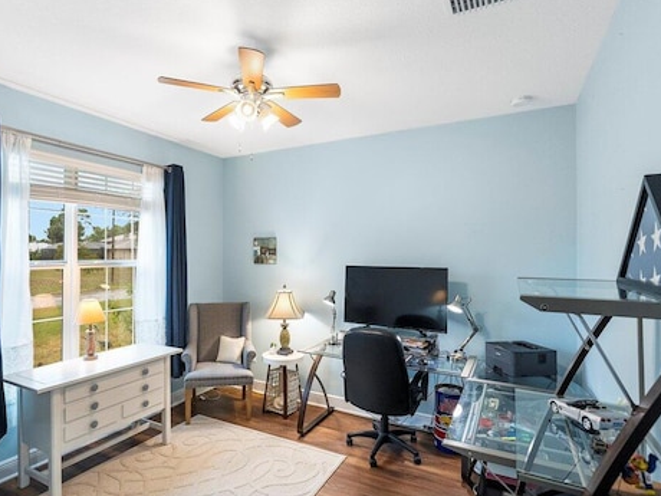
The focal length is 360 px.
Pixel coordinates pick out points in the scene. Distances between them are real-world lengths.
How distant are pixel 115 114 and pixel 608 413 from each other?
3526 millimetres

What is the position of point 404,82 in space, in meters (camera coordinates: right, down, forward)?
(0.48, -1.09, 2.47)

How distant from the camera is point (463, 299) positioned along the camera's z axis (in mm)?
3138

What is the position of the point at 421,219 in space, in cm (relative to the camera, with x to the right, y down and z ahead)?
(80, -25, 335)

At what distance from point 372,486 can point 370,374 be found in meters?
0.70

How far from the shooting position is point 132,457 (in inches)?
102

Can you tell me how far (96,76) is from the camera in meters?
2.27

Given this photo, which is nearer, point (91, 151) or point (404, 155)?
point (91, 151)

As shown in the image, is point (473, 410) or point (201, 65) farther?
point (201, 65)

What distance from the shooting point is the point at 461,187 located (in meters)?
3.21

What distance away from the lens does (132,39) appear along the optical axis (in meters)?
1.87

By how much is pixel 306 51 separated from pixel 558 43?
4.38ft

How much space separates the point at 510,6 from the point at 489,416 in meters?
1.81

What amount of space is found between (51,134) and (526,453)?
3429 millimetres

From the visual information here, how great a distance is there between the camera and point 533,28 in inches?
74.9

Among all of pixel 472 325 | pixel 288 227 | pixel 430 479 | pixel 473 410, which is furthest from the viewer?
pixel 288 227

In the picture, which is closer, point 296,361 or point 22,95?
point 22,95

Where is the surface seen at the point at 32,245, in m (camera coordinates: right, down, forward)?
(-2.24, -0.02, 2.57)

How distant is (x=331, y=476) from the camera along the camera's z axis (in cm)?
249

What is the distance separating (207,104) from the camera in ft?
8.95

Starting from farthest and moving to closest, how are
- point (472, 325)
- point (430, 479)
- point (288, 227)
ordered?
point (288, 227), point (472, 325), point (430, 479)

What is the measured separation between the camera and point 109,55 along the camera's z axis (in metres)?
2.02

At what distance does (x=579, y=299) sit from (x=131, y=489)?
2721mm
